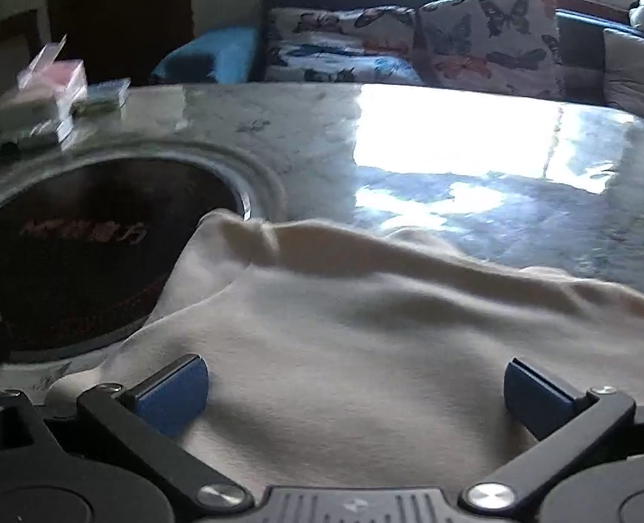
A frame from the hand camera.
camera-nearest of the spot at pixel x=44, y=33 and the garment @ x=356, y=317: the garment @ x=356, y=317
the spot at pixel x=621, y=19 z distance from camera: 74.3in
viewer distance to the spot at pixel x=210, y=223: 9.0in
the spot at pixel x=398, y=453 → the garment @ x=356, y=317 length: 2.6in
